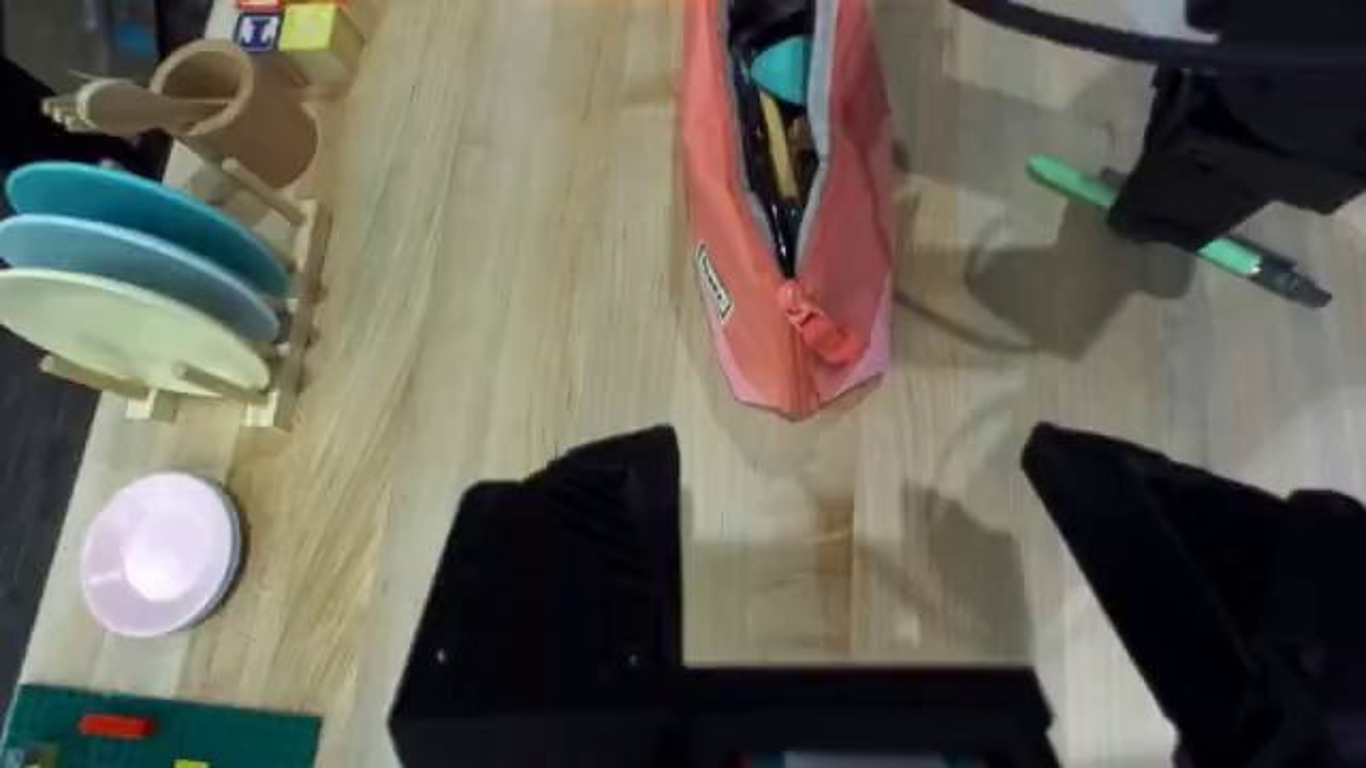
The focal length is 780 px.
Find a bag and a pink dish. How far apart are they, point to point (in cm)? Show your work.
Bag: at (799, 280), depth ≈ 29.9 cm
Pink dish: at (163, 536), depth ≈ 38.9 cm
Offset in the image plane ≈ 32.5 cm
Depth offset = 38.9 − 29.9 = 9.0 cm
Straight-line distance = √(offset in the image plane² + depth offset²) = √(32.5² + 9.0²) = 33.7 cm
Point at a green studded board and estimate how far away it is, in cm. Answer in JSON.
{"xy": [216, 737], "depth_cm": 36.7}
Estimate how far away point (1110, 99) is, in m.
0.401
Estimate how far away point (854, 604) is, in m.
0.352
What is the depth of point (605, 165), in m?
0.425
